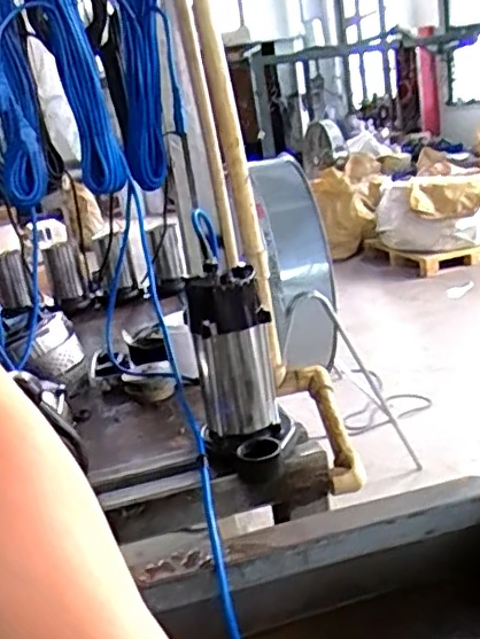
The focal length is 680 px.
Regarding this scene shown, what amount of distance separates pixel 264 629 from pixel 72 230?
119.1 centimetres

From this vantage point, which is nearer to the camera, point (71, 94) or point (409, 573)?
point (409, 573)

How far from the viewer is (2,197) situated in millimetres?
1057

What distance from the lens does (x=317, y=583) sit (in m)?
0.70

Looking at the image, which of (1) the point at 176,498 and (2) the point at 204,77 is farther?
(2) the point at 204,77

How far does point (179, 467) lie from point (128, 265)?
3.151 feet

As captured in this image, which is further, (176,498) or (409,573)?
(176,498)

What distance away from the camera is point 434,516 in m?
0.72

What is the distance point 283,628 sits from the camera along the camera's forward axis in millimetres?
702

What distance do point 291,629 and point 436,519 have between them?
19.1 centimetres

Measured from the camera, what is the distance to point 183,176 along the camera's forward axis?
127.6 cm

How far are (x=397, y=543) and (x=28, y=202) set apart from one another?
719 millimetres

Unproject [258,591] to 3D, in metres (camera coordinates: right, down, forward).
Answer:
(0.019, 0.275, 0.684)

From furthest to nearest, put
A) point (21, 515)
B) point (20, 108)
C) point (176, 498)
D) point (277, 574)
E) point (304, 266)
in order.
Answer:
point (304, 266) → point (20, 108) → point (176, 498) → point (277, 574) → point (21, 515)

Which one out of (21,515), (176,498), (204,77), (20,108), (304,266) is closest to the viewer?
(21,515)

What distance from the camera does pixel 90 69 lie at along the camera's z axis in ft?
3.18

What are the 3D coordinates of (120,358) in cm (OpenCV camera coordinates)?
(-21.8, 7.2, 125.2)

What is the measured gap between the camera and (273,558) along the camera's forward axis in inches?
27.17

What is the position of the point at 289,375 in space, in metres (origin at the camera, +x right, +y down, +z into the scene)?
(0.086, 0.097, 1.175)

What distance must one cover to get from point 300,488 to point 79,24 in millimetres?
695

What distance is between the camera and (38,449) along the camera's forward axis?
0.37m

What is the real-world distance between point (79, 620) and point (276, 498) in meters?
0.53

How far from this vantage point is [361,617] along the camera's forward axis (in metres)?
0.71
